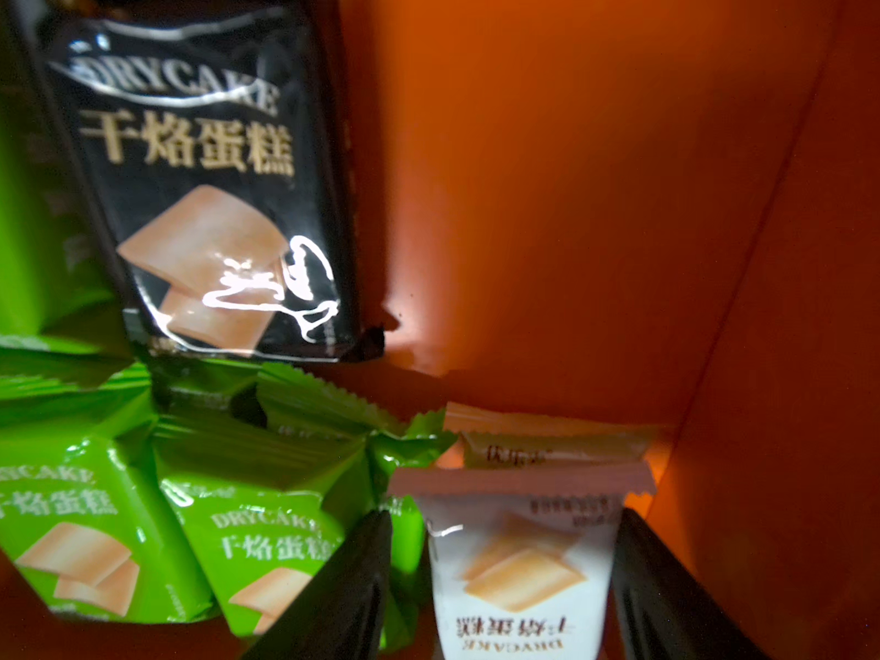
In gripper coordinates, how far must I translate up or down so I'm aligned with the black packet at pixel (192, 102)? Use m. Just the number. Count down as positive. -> -0.091
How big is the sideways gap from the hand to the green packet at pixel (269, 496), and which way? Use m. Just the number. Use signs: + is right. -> -0.051
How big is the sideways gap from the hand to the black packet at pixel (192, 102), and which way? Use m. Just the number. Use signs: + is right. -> -0.050
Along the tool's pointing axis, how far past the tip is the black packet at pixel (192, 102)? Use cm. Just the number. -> 0.6
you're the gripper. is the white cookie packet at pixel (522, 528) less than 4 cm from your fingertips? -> Yes.
